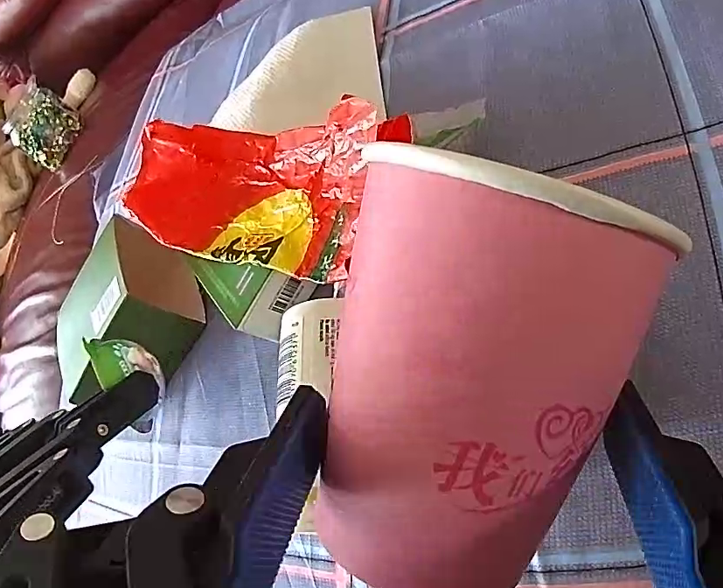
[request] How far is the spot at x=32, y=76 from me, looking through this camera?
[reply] 117.1 centimetres
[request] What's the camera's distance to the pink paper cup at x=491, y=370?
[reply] 8.3 centimetres
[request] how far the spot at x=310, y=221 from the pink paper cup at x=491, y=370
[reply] 16.7 centimetres
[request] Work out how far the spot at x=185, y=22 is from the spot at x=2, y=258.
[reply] 59.2 centimetres
